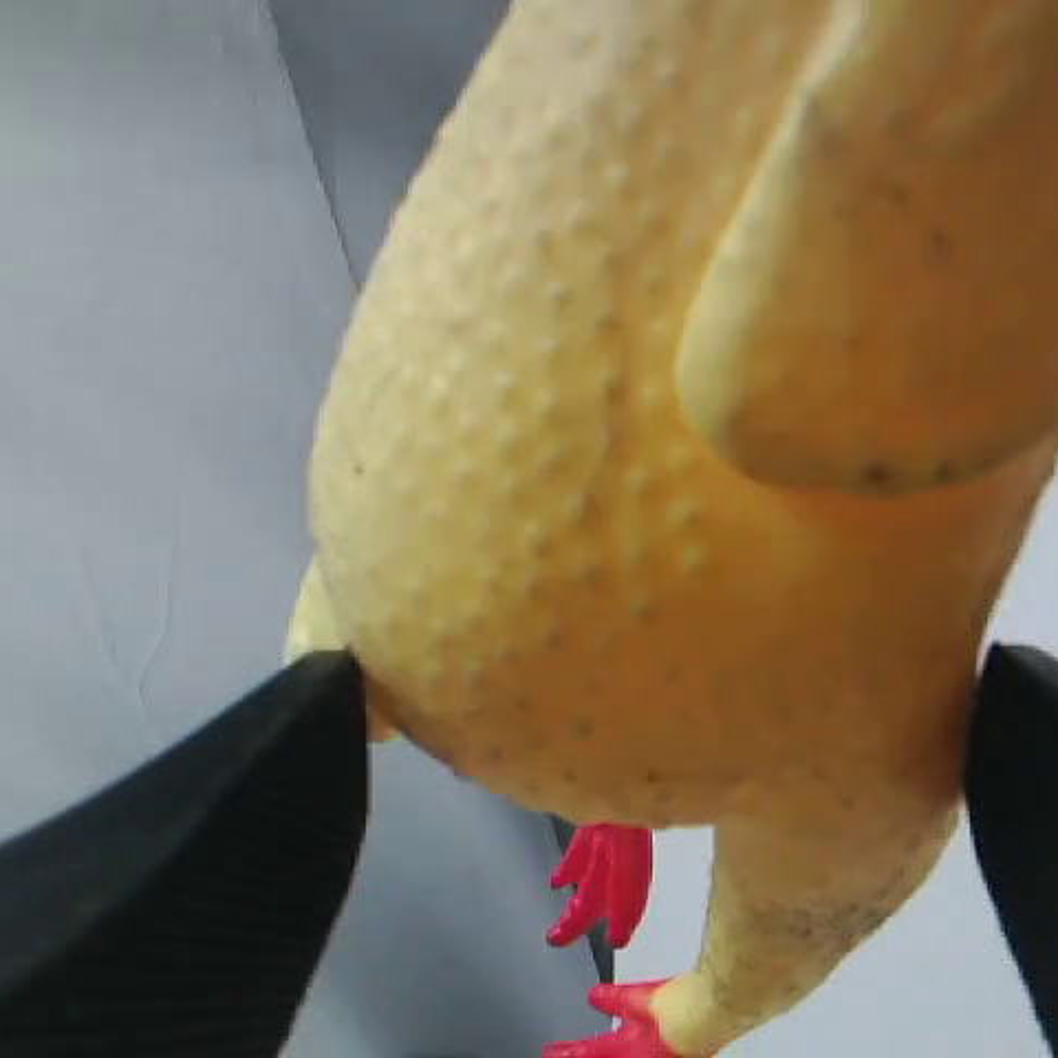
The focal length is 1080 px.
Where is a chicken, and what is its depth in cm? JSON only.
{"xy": [750, 303], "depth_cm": 8.2}
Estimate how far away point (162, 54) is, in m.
0.616
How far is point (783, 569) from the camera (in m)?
0.094
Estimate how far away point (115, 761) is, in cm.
63.3
